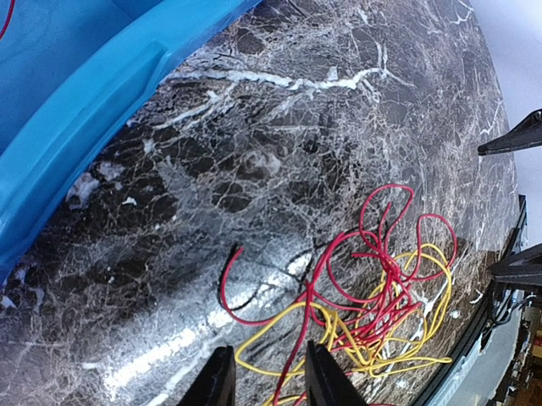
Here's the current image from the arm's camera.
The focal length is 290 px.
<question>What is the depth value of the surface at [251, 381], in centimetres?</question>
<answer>15</answer>
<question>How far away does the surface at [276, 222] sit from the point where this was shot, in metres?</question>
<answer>0.15</answer>
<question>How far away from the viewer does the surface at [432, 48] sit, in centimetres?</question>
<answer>24</answer>
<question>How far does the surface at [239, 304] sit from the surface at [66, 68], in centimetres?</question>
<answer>14</answer>
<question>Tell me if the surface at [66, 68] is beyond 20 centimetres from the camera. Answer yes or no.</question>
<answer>no</answer>
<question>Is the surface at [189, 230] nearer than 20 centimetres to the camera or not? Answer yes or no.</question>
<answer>yes</answer>
